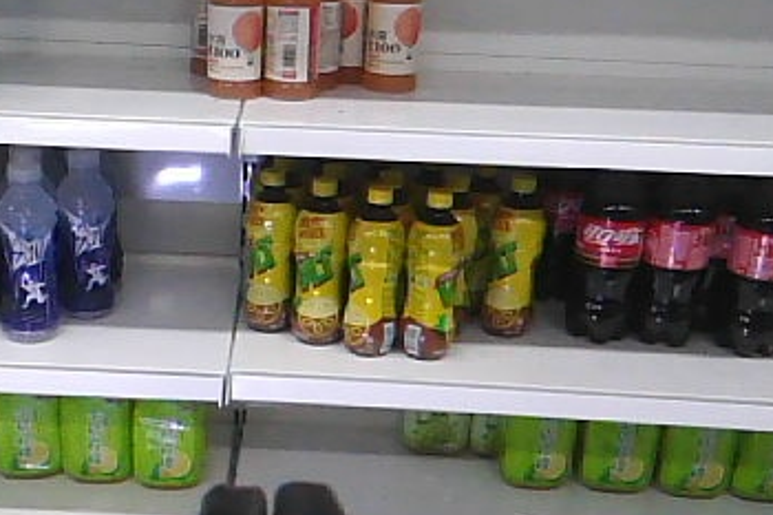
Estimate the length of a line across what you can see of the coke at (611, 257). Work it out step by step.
Physical span ≈ 7.5 cm
Edge pixels: (575, 252), (639, 261)
Span in the image = √((639 - 575)² + (261 - 252)²) = 65 px
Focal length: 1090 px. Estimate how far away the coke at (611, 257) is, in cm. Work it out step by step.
Depth = focal length × physical span / span in the image = 1090 × 7.5 / 65 = 125.8 cm
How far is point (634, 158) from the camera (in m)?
1.146
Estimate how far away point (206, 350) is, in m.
1.179
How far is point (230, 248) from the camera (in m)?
1.594
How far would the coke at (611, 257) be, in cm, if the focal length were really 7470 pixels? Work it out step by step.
Depth = focal length × physical span / span in the image = 7470 × 7.5 / 65 = 861.9 cm
